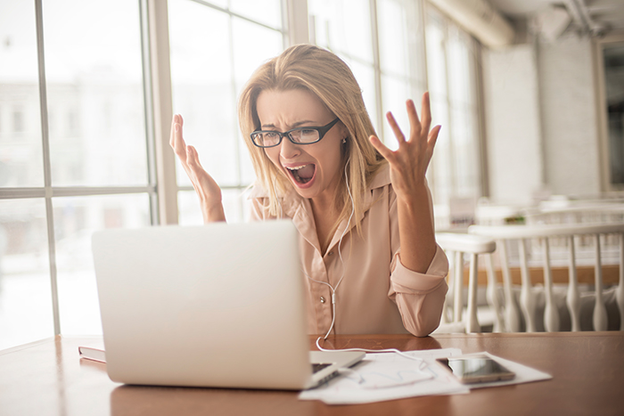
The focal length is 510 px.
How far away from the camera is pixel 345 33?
3.91 meters

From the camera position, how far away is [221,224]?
693 millimetres

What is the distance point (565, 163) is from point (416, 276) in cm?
711

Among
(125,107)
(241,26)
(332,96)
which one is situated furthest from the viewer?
(241,26)

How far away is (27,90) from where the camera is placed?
1.61 metres

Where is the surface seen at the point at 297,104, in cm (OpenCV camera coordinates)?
(-4, -25, 124)

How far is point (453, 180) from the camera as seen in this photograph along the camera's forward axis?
20.3 feet

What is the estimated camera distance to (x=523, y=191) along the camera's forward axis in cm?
733

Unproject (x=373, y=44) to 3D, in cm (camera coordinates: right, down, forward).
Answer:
(52, -139, 434)

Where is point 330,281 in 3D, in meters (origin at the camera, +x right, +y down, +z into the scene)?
(0.05, 0.19, 1.28)

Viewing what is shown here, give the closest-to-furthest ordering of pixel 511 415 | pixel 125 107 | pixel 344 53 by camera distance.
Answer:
1. pixel 511 415
2. pixel 125 107
3. pixel 344 53

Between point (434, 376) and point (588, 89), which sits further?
point (588, 89)

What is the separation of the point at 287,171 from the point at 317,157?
96 mm

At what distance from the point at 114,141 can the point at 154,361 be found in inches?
58.7

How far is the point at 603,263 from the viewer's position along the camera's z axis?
2.08 m

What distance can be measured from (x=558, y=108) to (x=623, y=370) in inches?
291

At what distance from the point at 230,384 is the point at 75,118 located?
57.7 inches

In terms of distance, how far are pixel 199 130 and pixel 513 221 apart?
171 centimetres

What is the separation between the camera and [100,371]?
0.90 metres

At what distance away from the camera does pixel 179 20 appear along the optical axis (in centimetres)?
232

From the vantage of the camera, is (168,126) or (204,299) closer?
(204,299)

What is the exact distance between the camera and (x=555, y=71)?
7230 millimetres

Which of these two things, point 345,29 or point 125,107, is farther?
point 345,29
